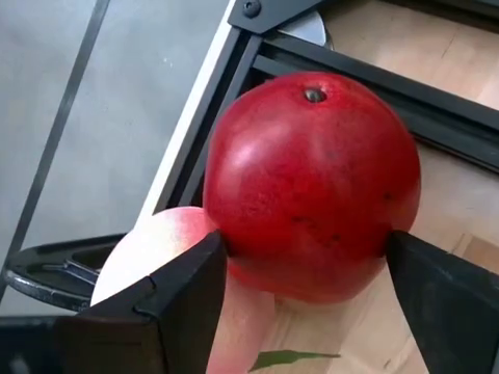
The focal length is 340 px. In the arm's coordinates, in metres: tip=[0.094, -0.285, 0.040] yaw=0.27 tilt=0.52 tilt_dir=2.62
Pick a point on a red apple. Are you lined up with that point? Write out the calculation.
Red apple: pixel (311, 187)
Spot straight below the gripper: (314, 244)
Offset right in the picture ≈ 0.004 m
Offset up in the picture ≈ 0.019 m
Picture right, in the arm's axes = (cos(yaw), sin(yaw)) = (cos(0.27), sin(0.27)) = (0.964, 0.267)
Picture up, in the arm's axes = (-sin(yaw), cos(yaw)) = (-0.267, 0.964)
Move = offset right × picture right + offset up × picture up = 0.004 × (0.964, 0.267) + 0.019 × (-0.267, 0.964) = (-0.001, 0.019) m
Target = tip + move = (0.094, -0.285) + (-0.001, 0.019) = (0.093, -0.266) m
Distance to move = √((-0.001)² + 0.019²) = 0.019 m
Lined up (within 0.02 m)? 0.019 < 0.02, so yes
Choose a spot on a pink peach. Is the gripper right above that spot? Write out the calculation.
Pink peach: pixel (162, 237)
Spot straight below the gripper: (314, 244)
Offset right in the picture ≈ -0.054 m
Offset up in the picture ≈ 0.000 m
Picture right, in the arm's axes = (cos(yaw), sin(yaw)) = (cos(0.27), sin(0.27)) = (0.964, 0.267)
Picture up, in the arm's axes = (-sin(yaw), cos(yaw)) = (-0.267, 0.964)
Move = offset right × picture right + offset up × picture up = -0.054 × (0.964, 0.267) + 0.000 × (-0.267, 0.964) = (-0.052, -0.014) m
Target = tip + move = (0.094, -0.285) + (-0.052, -0.014) = (0.042, -0.299) m
Distance to move = √((-0.052)² + (-0.014)²) = 0.054 m
Lined up (within 0.02 m)? 0.054 ≥ 0.02, so no
